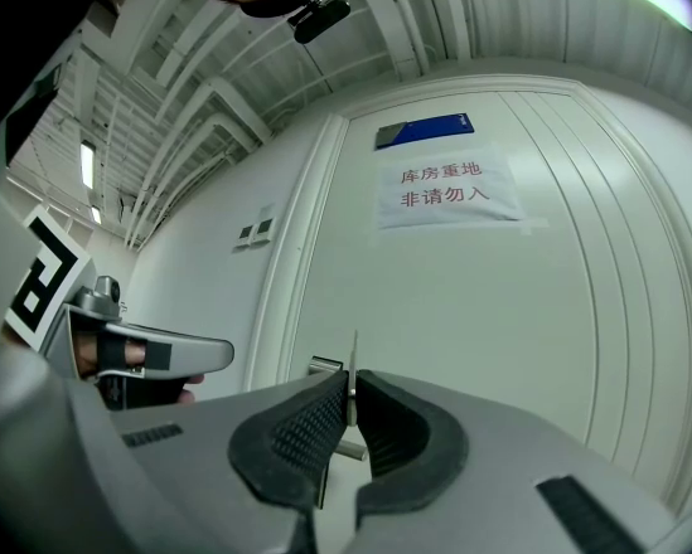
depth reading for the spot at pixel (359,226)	43 cm.
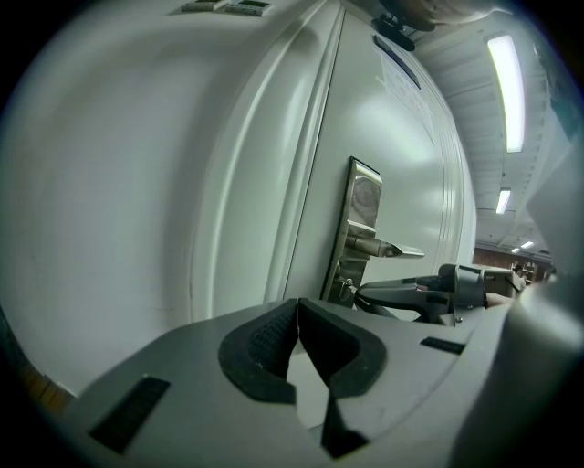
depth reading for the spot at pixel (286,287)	17 cm.
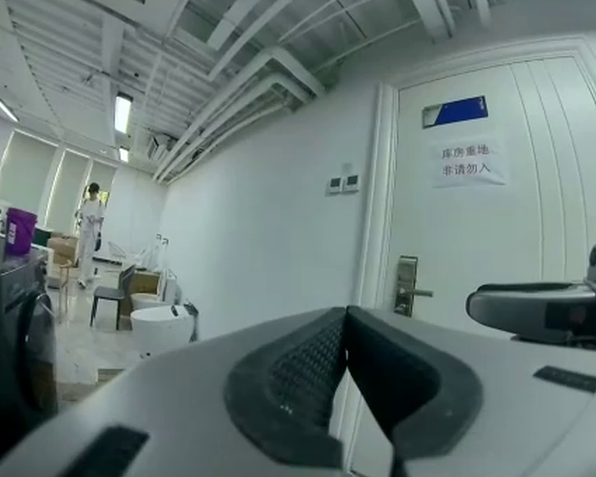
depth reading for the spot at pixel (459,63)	59 cm.
